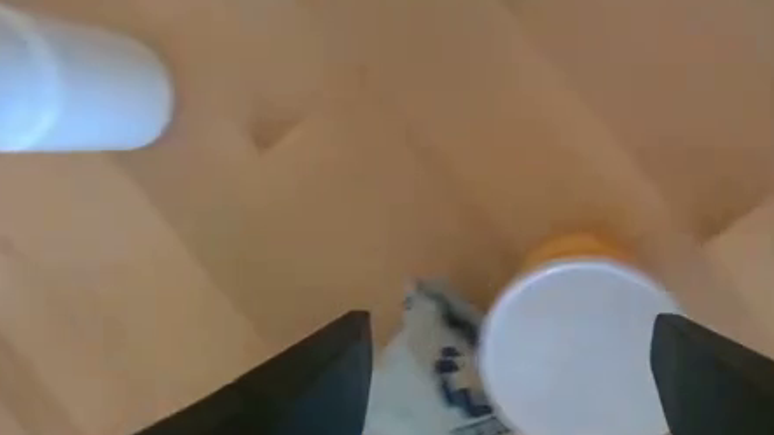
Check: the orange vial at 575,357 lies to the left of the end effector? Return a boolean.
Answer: false
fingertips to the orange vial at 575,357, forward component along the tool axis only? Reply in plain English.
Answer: Estimated 5 millimetres.
